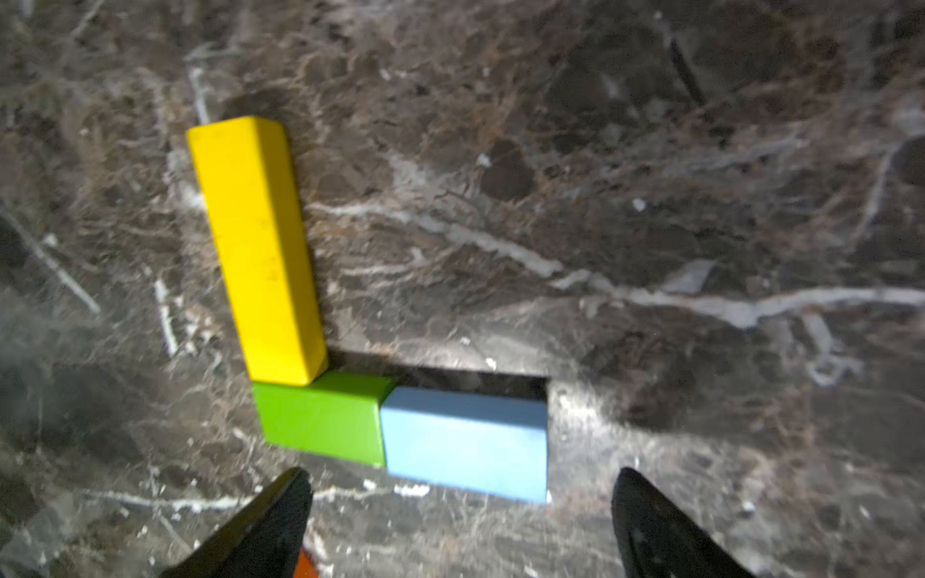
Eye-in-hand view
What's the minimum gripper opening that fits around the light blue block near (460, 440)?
3.2 centimetres.
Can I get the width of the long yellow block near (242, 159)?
3.3 centimetres.
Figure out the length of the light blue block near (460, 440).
5.9 centimetres.
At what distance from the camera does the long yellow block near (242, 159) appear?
10.7 centimetres.
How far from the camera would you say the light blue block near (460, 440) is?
11.2 centimetres.
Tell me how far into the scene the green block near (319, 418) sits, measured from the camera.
12.9 centimetres.
